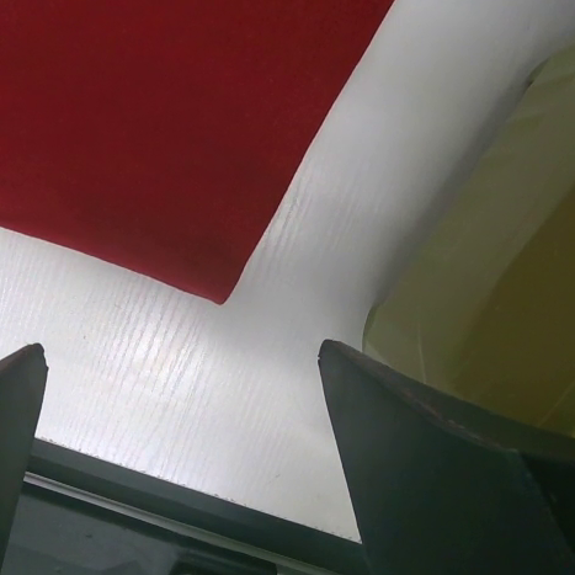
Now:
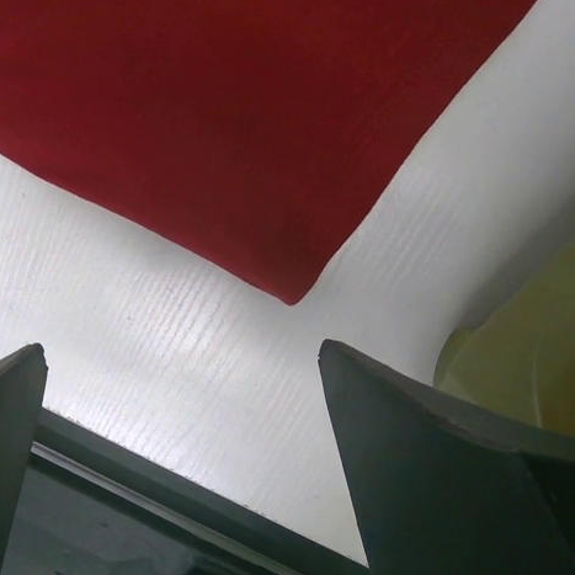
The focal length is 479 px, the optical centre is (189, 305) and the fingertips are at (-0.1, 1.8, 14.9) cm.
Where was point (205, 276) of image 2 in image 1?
[146, 290]
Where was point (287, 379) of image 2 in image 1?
[233, 372]
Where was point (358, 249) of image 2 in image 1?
[271, 247]
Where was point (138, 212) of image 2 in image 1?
[77, 240]
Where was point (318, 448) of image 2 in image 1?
[271, 431]
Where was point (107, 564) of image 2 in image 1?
[97, 573]
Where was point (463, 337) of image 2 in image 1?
[374, 313]
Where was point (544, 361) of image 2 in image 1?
[426, 318]
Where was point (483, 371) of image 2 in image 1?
[388, 336]
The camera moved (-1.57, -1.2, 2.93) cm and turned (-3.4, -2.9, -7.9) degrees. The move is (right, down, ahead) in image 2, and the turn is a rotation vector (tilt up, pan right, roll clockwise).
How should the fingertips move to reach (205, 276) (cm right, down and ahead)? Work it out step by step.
Same point in image 1: (146, 290)
Lens distortion: small
Without the rotation = (146, 290) rotated by (3.4, 2.9, 7.9) degrees = (175, 258)
Parallax in x = 175 - 205 = -30 px
Pixels from centre = 175 - 189 = -14 px
Depth = (focal length * move right - pixels from centre * move ahead) / parallax = (479 * (-1.57) - (-14) * 2.93) / (-30) = (-752.03 - (-41.02)) / (-30) = -711.01 / (-30) = 23.7 cm
Right of the camera = (x - centre x) * depth / focal length = (205 - 189) * 23.7 / 479 = 0.8 cm
Down from the camera = (y - centre y) * depth / focal length = (276 - 305) * 23.7 / 479 = -1.4 cm
From the fingertips = (right, down, depth) - fingertips = (0.8, -1.4, 23.7) - (-0.1, 1.8, 14.9) = (0.9, -3.2, 8.8) cm
Is that point where the fingertips would close? no
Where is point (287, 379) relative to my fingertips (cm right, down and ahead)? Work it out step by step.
Same point in image 1: (233, 372)
Lens distortion: small
Without the rotation = (233, 372) rotated by (3.4, 2.9, 7.9) degrees = (249, 351)
Parallax in x = 249 - 287 = -38 px
Pixels from centre = 249 - 189 = 60 px
Depth = (focal length * move right - pixels from centre * move ahead) / parallax = (479 * (-1.57) - 60 * 2.93) / (-38) = (-752.03 - 175.8) / (-38) = -927.83 / (-38) = 24.4 cm
Right of the camera = (x - centre x) * depth / focal length = (287 - 189) * 24.4 / 479 = 5.0 cm
Down from the camera = (y - centre y) * depth / focal length = (379 - 305) * 24.4 / 479 = 3.8 cm
From the fingertips = (right, down, depth) - fingertips = (5.0, 3.8, 24.4) - (-0.1, 1.8, 14.9) = (5.1, 2.0, 9.5) cm
Is that point where the fingertips would close? no
